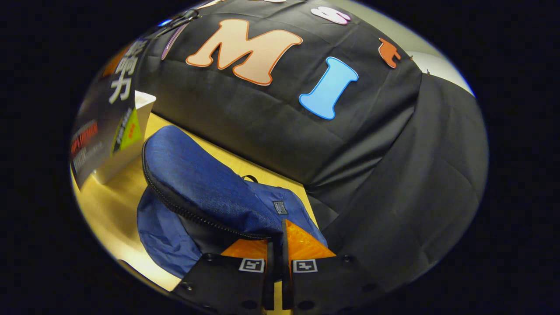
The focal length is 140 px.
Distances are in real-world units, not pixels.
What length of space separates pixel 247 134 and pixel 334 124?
33.8 centimetres

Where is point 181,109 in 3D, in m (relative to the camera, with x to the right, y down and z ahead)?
(-0.394, -0.238, 0.413)

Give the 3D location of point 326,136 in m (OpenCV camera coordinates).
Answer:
(0.184, -0.112, 0.522)

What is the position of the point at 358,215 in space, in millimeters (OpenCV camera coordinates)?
(433, 336, 627)

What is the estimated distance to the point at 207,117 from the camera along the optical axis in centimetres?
44.9

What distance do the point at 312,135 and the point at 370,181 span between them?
45.9cm

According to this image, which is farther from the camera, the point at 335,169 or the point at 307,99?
the point at 335,169

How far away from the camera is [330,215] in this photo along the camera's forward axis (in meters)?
0.715

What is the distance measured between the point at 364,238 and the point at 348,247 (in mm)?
115

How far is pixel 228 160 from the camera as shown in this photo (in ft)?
1.643

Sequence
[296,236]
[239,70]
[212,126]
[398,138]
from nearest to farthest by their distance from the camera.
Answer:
[296,236] < [239,70] < [212,126] < [398,138]

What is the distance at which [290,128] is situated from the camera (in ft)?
1.628

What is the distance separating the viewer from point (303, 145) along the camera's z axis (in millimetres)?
534

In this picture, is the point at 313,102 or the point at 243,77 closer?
the point at 243,77

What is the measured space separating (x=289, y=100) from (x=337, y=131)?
236mm

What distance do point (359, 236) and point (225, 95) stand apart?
0.979 m

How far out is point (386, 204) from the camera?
53.0cm

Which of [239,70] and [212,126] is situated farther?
[212,126]

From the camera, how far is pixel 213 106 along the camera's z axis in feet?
1.399

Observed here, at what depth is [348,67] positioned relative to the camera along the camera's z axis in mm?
380

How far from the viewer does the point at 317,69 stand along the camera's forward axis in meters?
0.384

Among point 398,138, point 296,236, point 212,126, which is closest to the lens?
point 296,236

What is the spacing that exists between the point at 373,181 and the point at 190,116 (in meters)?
0.933
